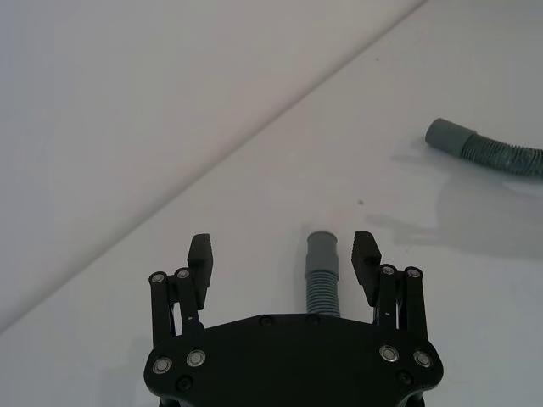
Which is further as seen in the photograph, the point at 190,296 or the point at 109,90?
the point at 109,90

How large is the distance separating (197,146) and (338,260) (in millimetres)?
213

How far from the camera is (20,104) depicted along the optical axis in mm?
242

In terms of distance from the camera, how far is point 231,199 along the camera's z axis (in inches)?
13.96

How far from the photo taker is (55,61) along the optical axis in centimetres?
24.7

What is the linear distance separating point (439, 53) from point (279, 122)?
313mm

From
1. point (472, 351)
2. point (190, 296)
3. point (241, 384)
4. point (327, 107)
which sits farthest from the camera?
point (327, 107)

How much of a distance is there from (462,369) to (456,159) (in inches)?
9.04

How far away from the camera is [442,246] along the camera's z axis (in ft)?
0.958

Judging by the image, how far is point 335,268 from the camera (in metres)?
0.254

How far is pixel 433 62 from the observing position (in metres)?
0.527

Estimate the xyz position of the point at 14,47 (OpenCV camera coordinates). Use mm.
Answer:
(-175, -108, 226)

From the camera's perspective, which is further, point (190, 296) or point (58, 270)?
point (58, 270)

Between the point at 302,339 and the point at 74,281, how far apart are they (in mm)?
274

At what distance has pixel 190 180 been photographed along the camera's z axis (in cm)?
40.0

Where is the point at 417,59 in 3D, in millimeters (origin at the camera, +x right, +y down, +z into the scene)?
(239, -237, 540)

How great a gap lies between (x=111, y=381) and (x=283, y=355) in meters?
0.202

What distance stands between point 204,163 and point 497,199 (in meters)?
0.319

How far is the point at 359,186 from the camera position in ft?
1.152

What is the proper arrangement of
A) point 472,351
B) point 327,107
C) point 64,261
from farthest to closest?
point 327,107 → point 64,261 → point 472,351

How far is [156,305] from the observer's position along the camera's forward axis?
0.418 ft

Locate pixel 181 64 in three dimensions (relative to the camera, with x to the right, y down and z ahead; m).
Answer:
(-0.089, -0.141, 0.332)
